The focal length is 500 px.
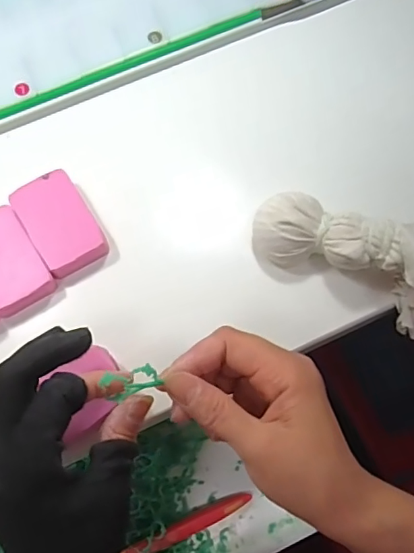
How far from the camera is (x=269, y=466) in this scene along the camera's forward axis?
9.05 inches

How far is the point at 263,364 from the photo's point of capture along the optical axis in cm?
24.5

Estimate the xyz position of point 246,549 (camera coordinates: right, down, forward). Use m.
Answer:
(0.033, 0.231, 0.396)

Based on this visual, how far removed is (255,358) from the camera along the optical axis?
0.809ft

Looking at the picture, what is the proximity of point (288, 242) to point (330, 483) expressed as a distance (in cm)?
17.2

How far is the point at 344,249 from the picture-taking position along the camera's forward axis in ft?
1.124

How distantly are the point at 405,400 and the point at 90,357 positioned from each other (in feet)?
2.504

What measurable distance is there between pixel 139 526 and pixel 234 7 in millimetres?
439

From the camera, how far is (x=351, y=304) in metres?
0.366

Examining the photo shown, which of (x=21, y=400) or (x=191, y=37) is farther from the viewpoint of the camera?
(x=191, y=37)

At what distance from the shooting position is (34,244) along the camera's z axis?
0.353 metres

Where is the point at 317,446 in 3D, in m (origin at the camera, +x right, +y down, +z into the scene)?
(0.052, 0.082, 0.231)

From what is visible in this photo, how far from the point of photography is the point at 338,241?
349 mm

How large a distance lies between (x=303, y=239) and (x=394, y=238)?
2.26 inches

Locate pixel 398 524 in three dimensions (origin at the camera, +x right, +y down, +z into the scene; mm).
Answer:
(95, 124, 238)

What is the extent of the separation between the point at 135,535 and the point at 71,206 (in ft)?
0.882

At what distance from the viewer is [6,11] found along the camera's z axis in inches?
17.22

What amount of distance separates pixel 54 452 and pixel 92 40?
342 mm

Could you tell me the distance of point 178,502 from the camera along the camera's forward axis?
1.345ft
